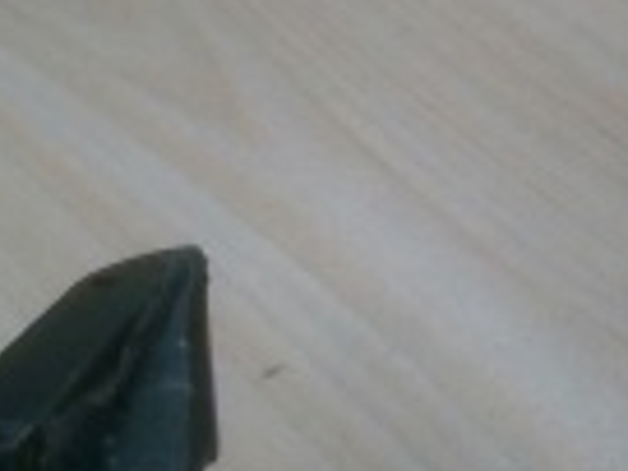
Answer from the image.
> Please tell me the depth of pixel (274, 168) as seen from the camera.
0.162 m
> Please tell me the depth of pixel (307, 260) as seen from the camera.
0.152 m
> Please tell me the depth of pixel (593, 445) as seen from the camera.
0.129 m
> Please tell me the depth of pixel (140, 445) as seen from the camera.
0.079 m
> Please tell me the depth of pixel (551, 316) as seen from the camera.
0.140 m
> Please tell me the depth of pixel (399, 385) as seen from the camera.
0.139 m
